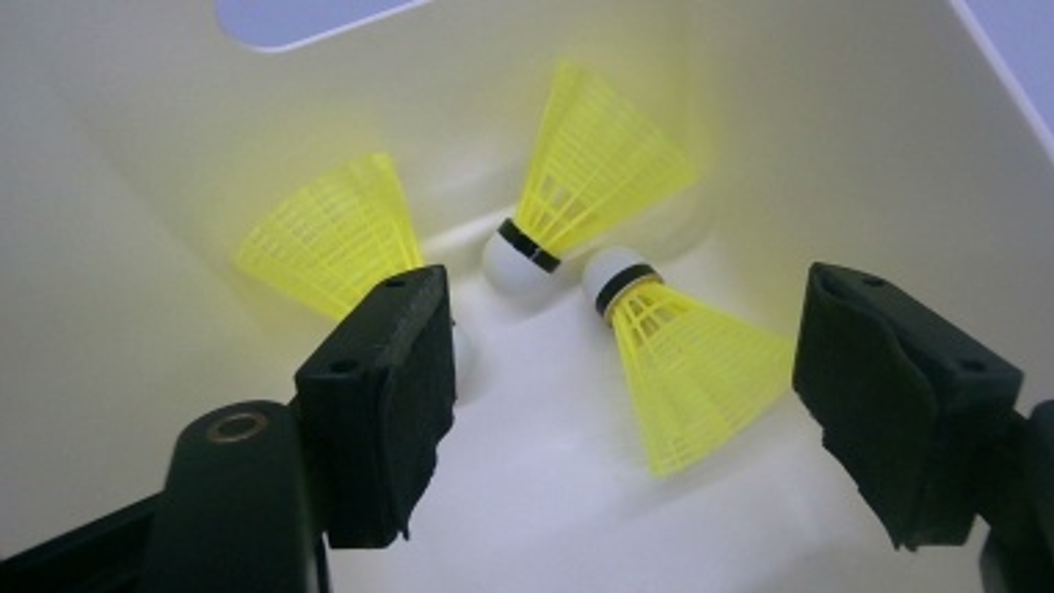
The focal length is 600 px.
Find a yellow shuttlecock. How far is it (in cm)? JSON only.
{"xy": [608, 166], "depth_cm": 19.8}
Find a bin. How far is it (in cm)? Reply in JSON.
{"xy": [884, 169], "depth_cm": 13.4}
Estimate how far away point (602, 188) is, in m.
0.203
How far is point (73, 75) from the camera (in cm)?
13.8
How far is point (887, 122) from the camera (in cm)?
12.8
